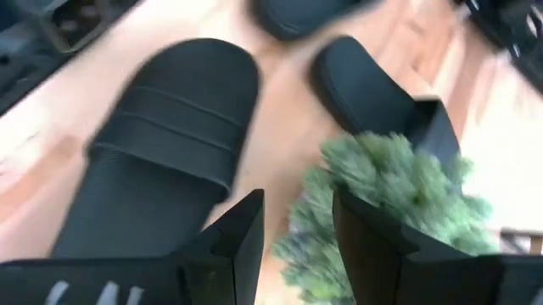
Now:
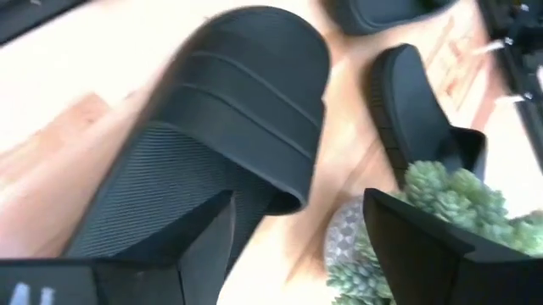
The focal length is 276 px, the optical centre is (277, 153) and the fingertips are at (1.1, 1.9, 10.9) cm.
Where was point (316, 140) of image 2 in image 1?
[242, 137]
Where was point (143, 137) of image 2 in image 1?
[98, 160]
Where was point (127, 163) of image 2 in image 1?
[89, 181]
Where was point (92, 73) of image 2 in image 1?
[66, 120]
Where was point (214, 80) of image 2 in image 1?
[143, 106]
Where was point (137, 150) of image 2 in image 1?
[95, 170]
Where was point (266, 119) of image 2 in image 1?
[190, 127]
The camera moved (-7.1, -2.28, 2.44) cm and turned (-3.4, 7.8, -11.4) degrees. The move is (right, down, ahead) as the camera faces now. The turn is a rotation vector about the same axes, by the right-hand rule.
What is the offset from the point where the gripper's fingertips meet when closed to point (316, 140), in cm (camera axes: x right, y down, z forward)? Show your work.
Same point in image 1: (242, 137)
Lens distortion: small
With the camera's turn undone = (242, 137) rotated by (3.4, -7.8, 11.4) degrees = (209, 109)
Parallax in x = 209 - 316 = -107 px
Pixels from centre = 209 - 277 = -68 px
Depth = (focal length * move right - pixels from centre * move ahead) / parallax = (276 * (-7.1) - (-68) * 2.44) / (-107) = (-1959.6 - (-165.92)) / (-107) = -1793.68 / (-107) = 16.8 cm
Right of the camera = (x - centre x) * depth / focal length = (316 - 277) * 16.8 / 276 = 2.4 cm
Down from the camera = (y - centre y) * depth / focal length = (140 - 153) * 16.8 / 276 = -0.8 cm
Offset = (right, down, depth) - fingertips = (2.4, -0.8, 16.8) - (1.1, 1.9, 10.9) = (1.3, -2.7, 5.9) cm
Between the fingers? no
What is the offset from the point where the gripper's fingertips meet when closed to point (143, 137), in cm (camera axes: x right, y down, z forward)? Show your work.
Same point in image 1: (98, 160)
Lens distortion: small
With the camera's turn undone = (98, 160) rotated by (3.4, -7.8, 11.4) degrees = (43, 100)
Parallax in x = 43 - 143 = -100 px
Pixels from centre = 43 - 277 = -234 px
Depth = (focal length * move right - pixels from centre * move ahead) / parallax = (276 * (-7.1) - (-234) * 2.44) / (-100) = (-1959.6 - (-570.96)) / (-100) = -1388.64 / (-100) = 13.9 cm
Right of the camera = (x - centre x) * depth / focal length = (143 - 277) * 13.9 / 276 = -6.7 cm
Down from the camera = (y - centre y) * depth / focal length = (137 - 153) * 13.9 / 276 = -0.8 cm
Offset = (right, down, depth) - fingertips = (-6.7, -0.8, 13.9) - (1.1, 1.9, 10.9) = (-7.8, -2.7, 3.0) cm
Between the fingers? no
